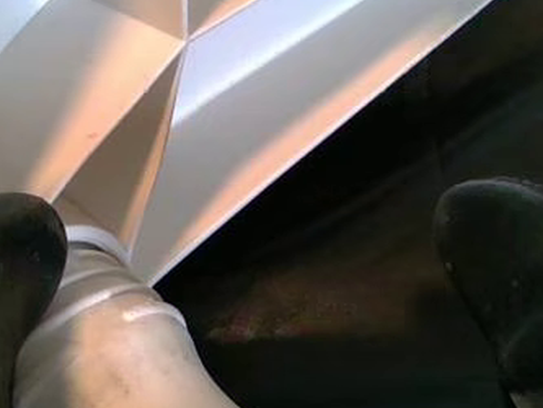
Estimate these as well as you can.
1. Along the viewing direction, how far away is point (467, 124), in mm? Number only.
253
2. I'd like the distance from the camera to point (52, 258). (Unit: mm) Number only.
88
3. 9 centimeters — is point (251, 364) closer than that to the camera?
no
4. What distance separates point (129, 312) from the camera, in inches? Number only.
3.8
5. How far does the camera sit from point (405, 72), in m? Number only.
0.270
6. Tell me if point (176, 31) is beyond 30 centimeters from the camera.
no
